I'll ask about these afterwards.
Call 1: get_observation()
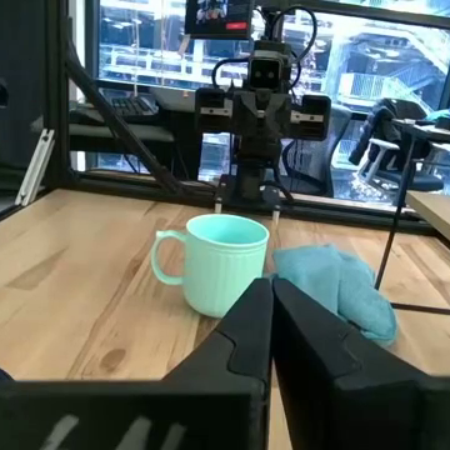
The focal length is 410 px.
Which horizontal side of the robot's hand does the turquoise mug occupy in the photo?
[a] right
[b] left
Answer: b
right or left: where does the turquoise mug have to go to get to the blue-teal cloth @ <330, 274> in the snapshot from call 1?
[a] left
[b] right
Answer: b
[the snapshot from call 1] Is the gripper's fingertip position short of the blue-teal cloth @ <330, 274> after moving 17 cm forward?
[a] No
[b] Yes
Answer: b
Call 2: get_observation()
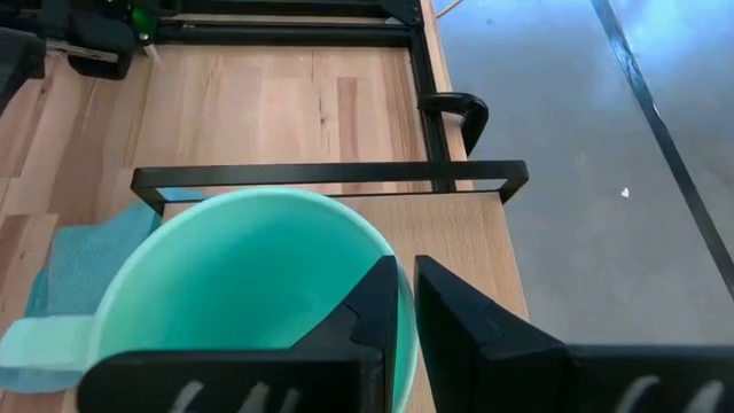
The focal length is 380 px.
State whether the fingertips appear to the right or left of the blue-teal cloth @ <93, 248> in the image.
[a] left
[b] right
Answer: b
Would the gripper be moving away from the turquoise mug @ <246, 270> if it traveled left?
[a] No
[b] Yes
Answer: a
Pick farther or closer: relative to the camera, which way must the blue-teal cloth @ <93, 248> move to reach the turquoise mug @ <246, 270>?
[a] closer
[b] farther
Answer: a
